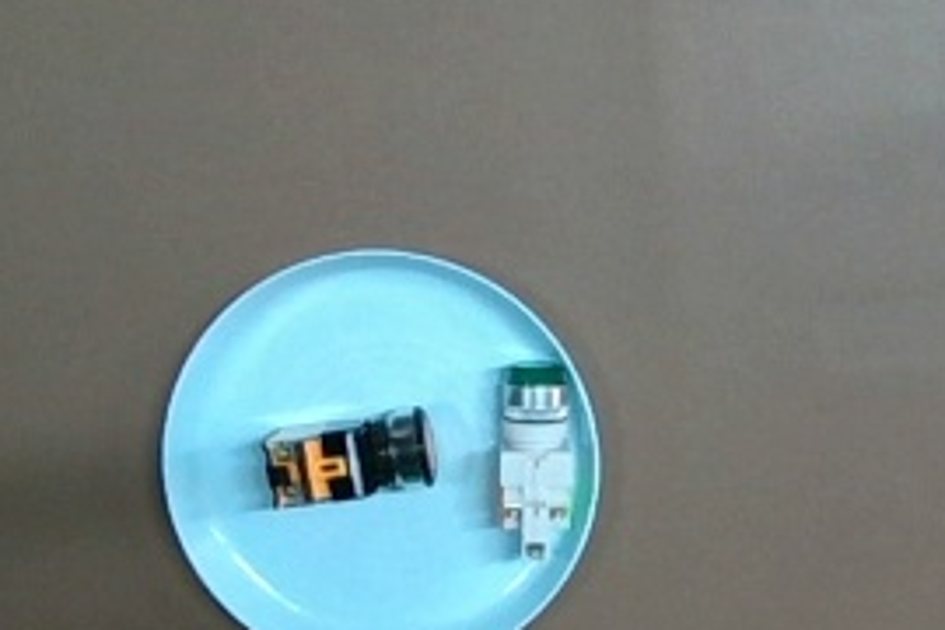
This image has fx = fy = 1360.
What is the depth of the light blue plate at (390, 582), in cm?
58.4
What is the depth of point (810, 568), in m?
0.61
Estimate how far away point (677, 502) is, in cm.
60.1
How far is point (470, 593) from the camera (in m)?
0.60
